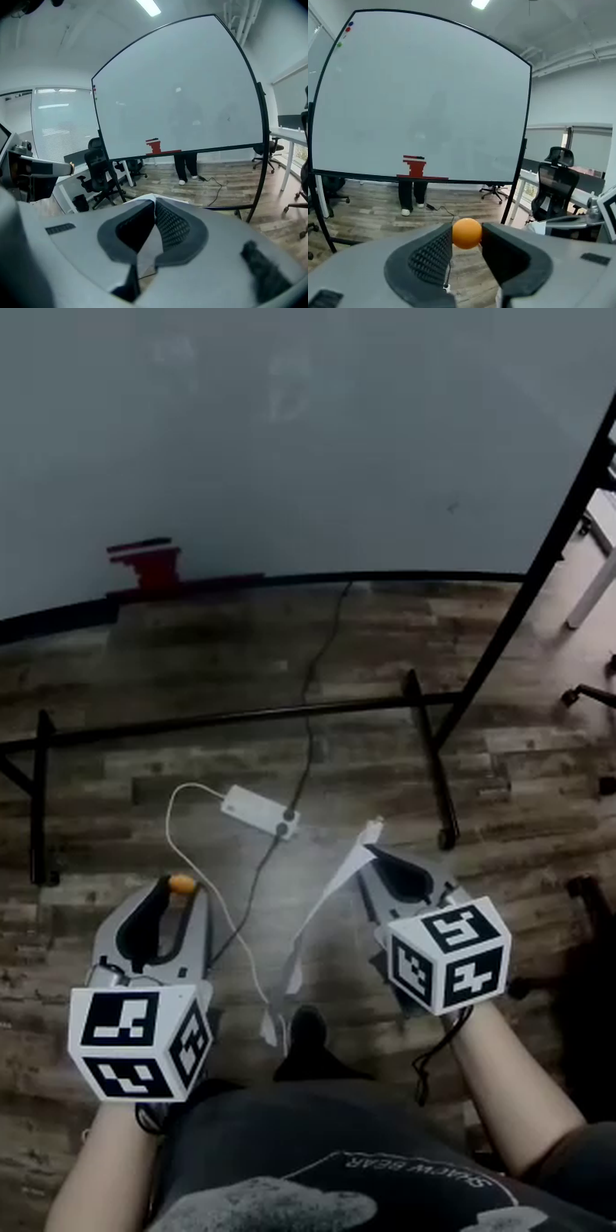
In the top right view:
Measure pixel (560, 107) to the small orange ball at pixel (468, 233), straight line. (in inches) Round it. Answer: They're about 108 in apart.
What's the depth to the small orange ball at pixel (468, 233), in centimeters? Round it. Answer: Close to 9 cm.
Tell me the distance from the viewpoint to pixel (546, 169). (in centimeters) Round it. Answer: Estimated at 115 cm.
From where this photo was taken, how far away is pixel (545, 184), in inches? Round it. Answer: About 45 in from the camera.
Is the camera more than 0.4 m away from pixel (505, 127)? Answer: yes
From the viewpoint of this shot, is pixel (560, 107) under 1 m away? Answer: no
